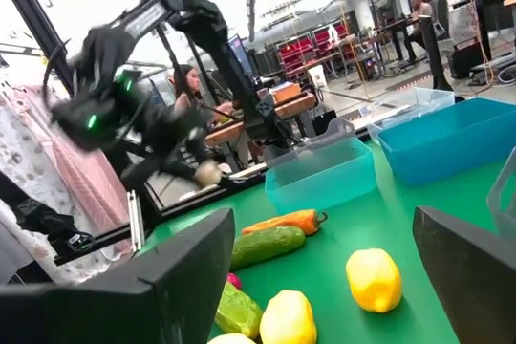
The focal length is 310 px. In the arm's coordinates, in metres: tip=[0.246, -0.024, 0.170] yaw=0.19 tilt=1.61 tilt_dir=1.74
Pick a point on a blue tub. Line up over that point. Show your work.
Blue tub: at (457, 139)
Going straight down, the gripper lands: below the picture
Gap right in the picture ≈ 0.215 m
Gap up in the picture ≈ 0.372 m
Picture right, in the arm's axes = (cos(yaw), sin(yaw)) = (cos(0.19), sin(0.19)) = (0.982, 0.189)
Picture up, in the arm's axes = (-sin(yaw), cos(yaw)) = (-0.189, 0.982)
Move = gap right × picture right + gap up × picture up = 0.215 × (0.982, 0.189) + 0.372 × (-0.189, 0.982) = (0.141, 0.406) m
Goal = tip + move = (0.246, -0.024) + (0.141, 0.406) = (0.387, 0.382) m
Distance to move = √(0.141² + 0.406²) = 0.430 m
Lined up to begin with (within 0.02 m)? 0.430 ≥ 0.02, so no
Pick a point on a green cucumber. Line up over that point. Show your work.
Green cucumber: at (266, 244)
Going straight down, the gripper lands: below the picture
Gap right in the picture ≈ -0.105 m
Gap up in the picture ≈ 0.300 m
Picture right, in the arm's axes = (cos(yaw), sin(yaw)) = (cos(0.19), sin(0.19)) = (0.982, 0.189)
Picture up, in the arm's axes = (-sin(yaw), cos(yaw)) = (-0.189, 0.982)
Move = gap right × picture right + gap up × picture up = -0.105 × (0.982, 0.189) + 0.300 × (-0.189, 0.982) = (-0.160, 0.275) m
Goal = tip + move = (0.246, -0.024) + (-0.160, 0.275) = (0.086, 0.251) m
Distance to move = √((-0.160)² + 0.275²) = 0.318 m
Lined up to begin with (within 0.02 m)? 0.318 ≥ 0.02, so no
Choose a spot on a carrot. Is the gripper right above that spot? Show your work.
Carrot: at (302, 219)
Going straight down, the gripper lands: below the picture
Gap right in the picture ≈ -0.048 m
Gap up in the picture ≈ 0.338 m
Picture right, in the arm's axes = (cos(yaw), sin(yaw)) = (cos(0.19), sin(0.19)) = (0.982, 0.189)
Picture up, in the arm's axes = (-sin(yaw), cos(yaw)) = (-0.189, 0.982)
Move = gap right × picture right + gap up × picture up = -0.048 × (0.982, 0.189) + 0.338 × (-0.189, 0.982) = (-0.111, 0.323) m
Goal = tip + move = (0.246, -0.024) + (-0.111, 0.323) = (0.135, 0.299) m
Distance to move = √((-0.111)² + 0.323²) = 0.342 m
Lined up (within 0.02 m)? 0.342 ≥ 0.02, so no
